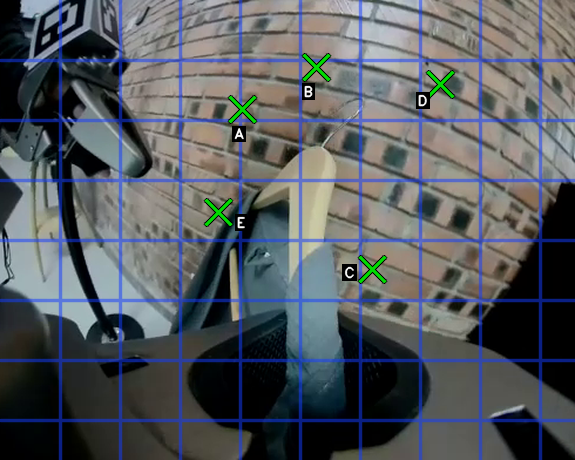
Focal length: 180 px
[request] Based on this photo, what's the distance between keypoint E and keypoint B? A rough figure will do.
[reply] 40 cm
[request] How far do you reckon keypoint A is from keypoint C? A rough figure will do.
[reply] 45 cm
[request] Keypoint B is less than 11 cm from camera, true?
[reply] No
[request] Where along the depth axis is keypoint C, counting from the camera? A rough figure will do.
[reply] 34 cm
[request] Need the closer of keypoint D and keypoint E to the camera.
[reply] Keypoint D
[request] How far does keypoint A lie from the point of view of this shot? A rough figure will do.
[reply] 35 cm
